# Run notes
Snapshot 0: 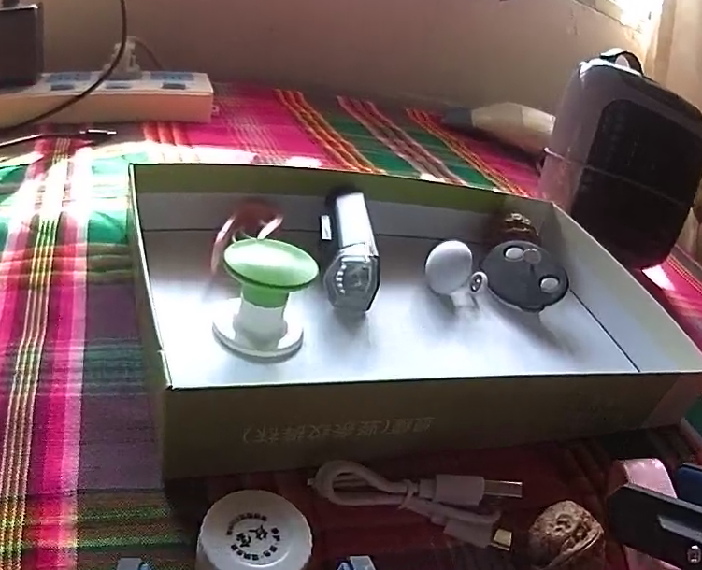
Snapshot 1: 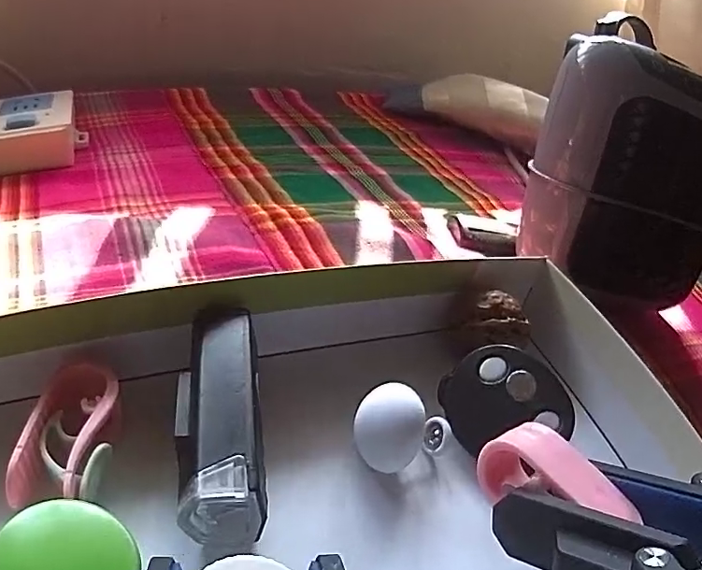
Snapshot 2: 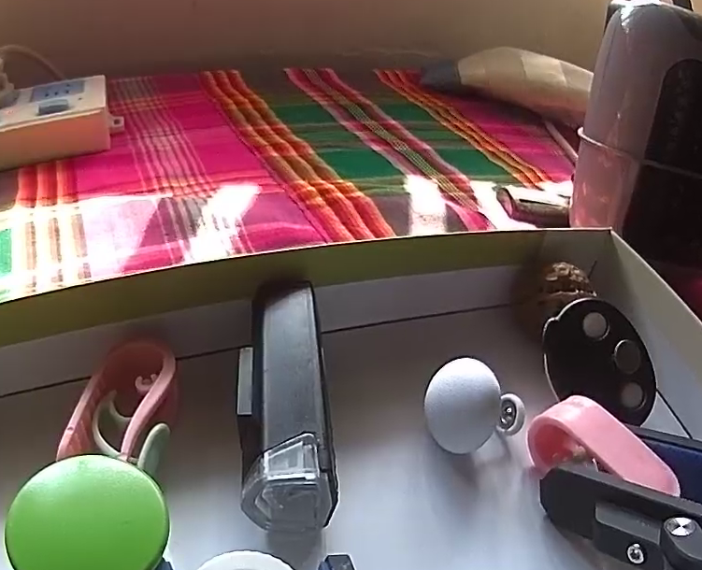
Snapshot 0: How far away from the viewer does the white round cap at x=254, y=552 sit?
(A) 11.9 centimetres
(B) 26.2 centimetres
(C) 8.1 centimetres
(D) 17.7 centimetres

(A)

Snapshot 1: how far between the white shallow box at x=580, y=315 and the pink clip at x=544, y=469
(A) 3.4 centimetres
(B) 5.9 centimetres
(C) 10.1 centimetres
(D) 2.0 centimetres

(C)

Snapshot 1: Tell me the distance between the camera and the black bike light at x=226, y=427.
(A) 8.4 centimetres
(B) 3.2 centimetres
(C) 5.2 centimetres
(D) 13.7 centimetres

(D)

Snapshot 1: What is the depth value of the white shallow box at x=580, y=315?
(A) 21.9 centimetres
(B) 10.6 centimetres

(A)

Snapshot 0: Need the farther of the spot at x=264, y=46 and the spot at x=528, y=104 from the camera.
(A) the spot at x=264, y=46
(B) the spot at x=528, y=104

(B)

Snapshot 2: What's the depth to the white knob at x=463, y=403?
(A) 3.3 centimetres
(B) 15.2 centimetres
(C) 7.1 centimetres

(B)

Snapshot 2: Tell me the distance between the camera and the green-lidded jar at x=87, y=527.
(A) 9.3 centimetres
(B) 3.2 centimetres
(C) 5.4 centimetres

(A)

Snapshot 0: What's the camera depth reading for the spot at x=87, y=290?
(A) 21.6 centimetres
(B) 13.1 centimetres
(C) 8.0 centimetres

(A)

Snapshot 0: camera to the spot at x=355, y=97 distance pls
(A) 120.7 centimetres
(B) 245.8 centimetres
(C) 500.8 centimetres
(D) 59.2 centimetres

(D)

